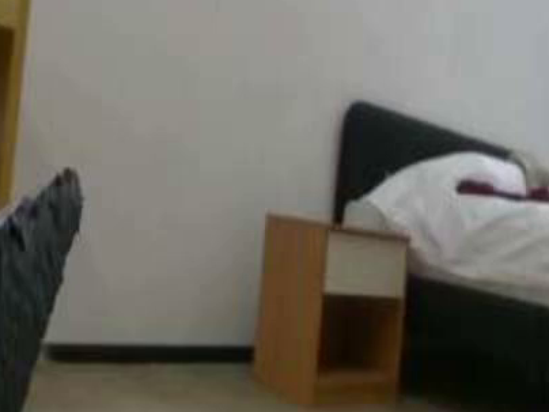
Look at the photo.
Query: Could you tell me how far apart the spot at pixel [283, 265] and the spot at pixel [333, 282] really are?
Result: 0.19 meters
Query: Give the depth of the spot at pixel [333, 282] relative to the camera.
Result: 1.98 meters
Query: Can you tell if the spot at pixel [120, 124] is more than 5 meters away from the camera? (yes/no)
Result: no
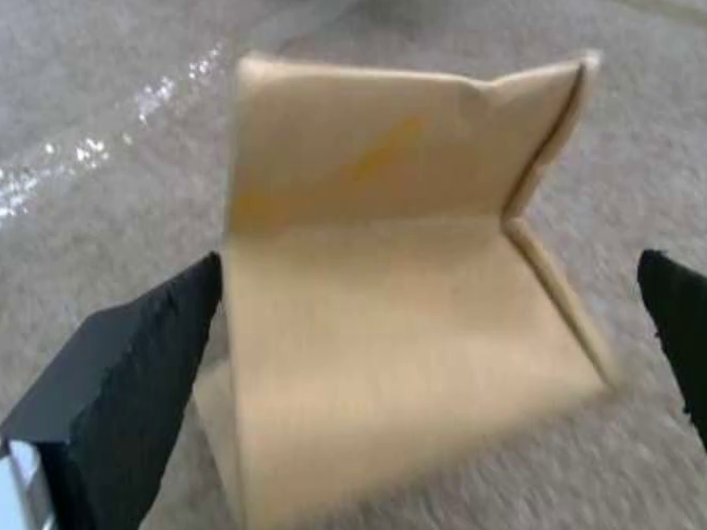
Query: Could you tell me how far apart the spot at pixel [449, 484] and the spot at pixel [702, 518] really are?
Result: 0.08 meters
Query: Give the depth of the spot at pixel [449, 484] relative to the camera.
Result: 0.15 meters
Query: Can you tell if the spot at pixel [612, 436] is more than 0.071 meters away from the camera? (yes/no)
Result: yes
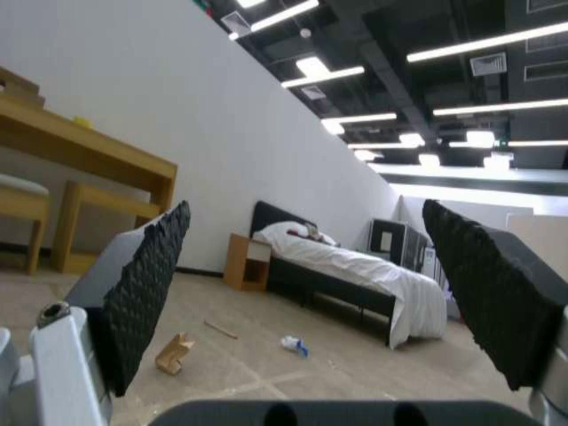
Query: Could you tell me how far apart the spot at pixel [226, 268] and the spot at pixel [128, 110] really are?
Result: 1.49 meters
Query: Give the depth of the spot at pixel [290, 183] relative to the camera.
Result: 4.16 meters
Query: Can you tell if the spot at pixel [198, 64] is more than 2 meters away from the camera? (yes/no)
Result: yes
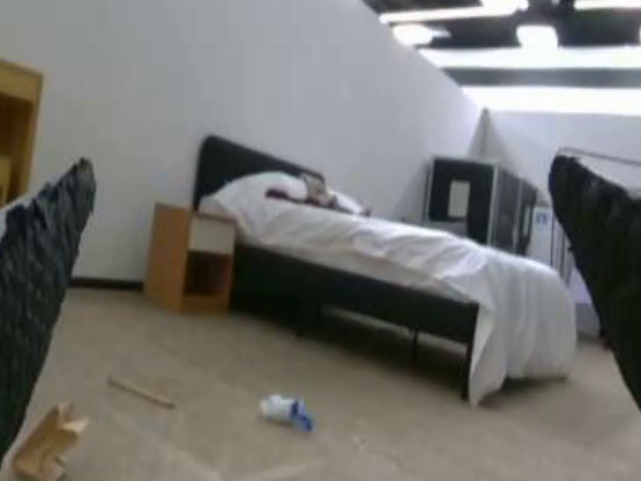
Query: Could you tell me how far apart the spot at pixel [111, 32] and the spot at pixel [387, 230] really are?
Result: 1.71 meters
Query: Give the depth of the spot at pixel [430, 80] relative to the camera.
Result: 6.01 meters
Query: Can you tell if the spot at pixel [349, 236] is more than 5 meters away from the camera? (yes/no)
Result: no
